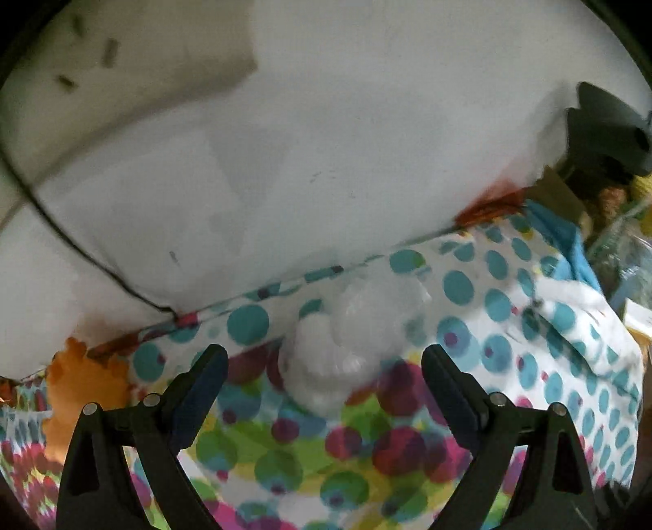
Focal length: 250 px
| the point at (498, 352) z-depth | 12.6 centimeters |
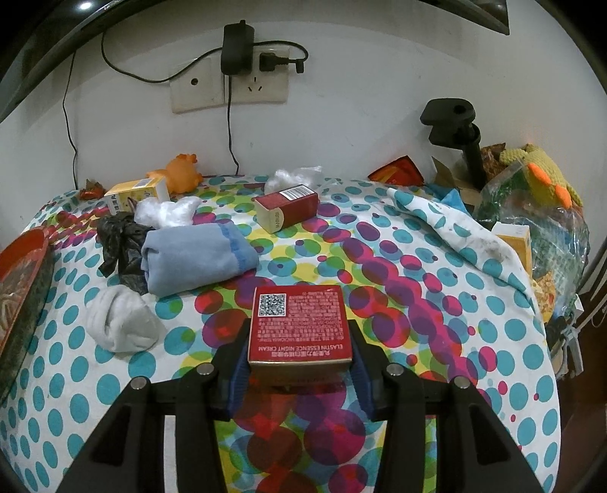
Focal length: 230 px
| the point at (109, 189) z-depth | 32.9 centimeters |
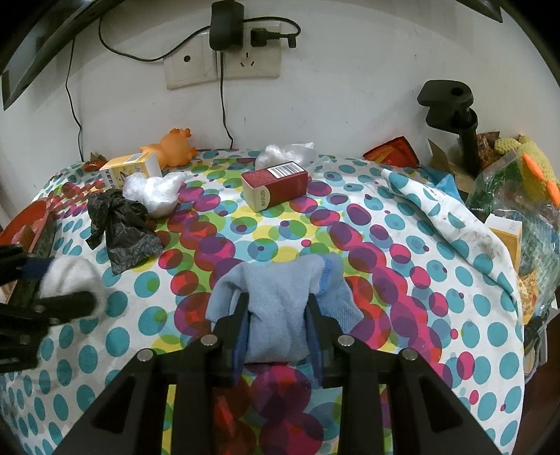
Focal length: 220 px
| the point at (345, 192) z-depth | 23.0 centimeters |
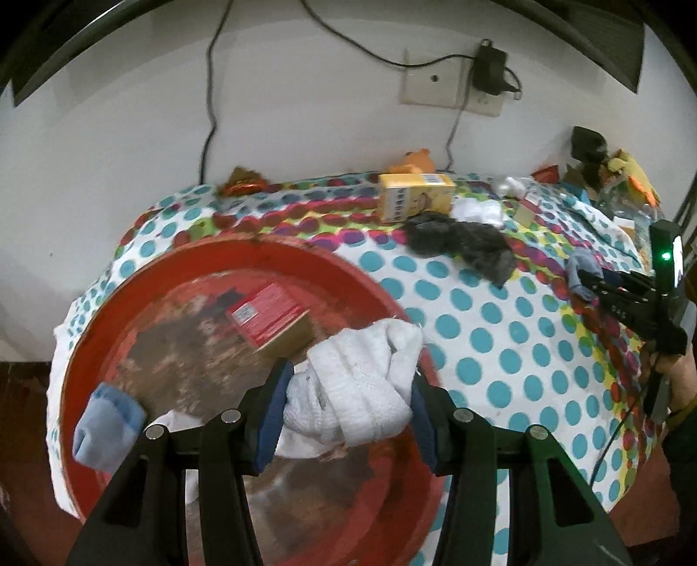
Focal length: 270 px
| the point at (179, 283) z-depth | 24.2 centimeters |
